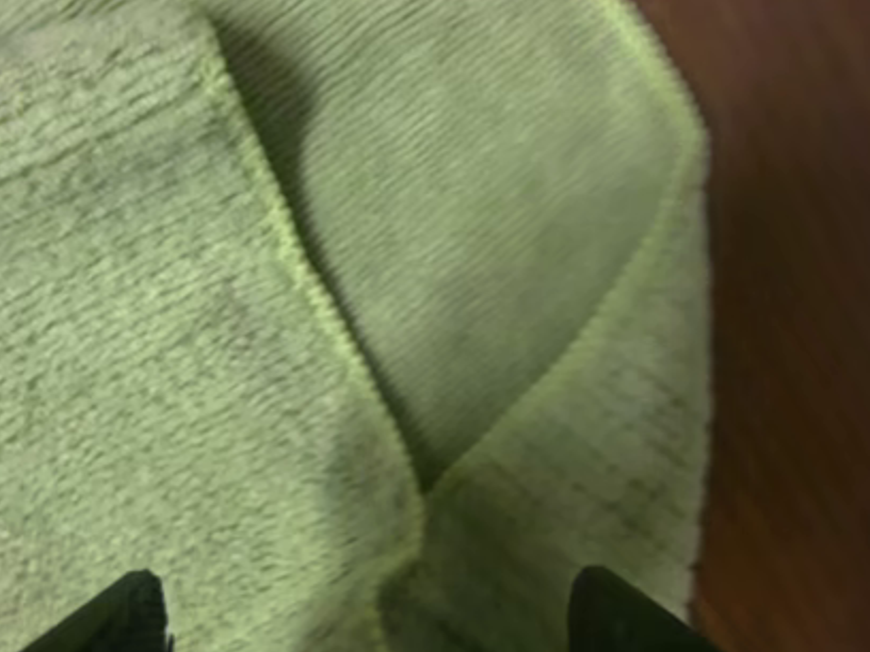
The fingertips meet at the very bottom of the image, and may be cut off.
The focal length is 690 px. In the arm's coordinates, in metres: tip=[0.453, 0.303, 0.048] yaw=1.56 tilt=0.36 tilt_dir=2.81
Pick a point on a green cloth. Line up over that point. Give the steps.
Green cloth: at (197, 275)
Spot straight below the gripper: (330, 514)
Error right in the image: about -0.027 m
Error up in the image: about 0.050 m
Image right, in the arm's axes = (cos(yaw), sin(yaw)) = (cos(1.56), sin(1.56)) = (0.011, 1.000)
Image up, in the arm's axes = (-sin(yaw), cos(yaw)) = (-1.000, 0.011)
Move = error right * image right + error up * image up = -0.027 * (0.011, 1.000) + 0.050 * (-1.000, 0.011) = (-0.050, -0.026) m
Goal = tip + move = (0.453, 0.303) + (-0.050, -0.026) = (0.403, 0.277) m
Length of the move = sqrt((-0.050)^2 + (-0.026)^2) = 0.056 m
Lined up before moving (within 0.02 m)? 0.056 >= 0.02, so no
